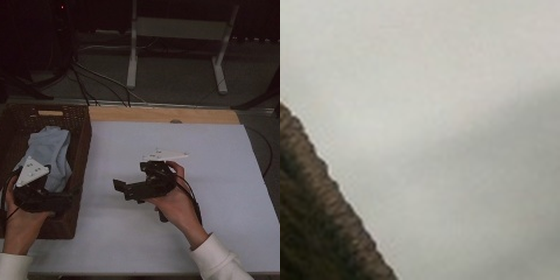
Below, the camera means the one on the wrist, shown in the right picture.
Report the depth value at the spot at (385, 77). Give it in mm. 338
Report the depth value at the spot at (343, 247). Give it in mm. 130
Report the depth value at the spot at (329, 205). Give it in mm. 134
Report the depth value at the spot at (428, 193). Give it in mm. 292
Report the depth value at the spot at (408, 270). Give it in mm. 263
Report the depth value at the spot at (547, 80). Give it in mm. 359
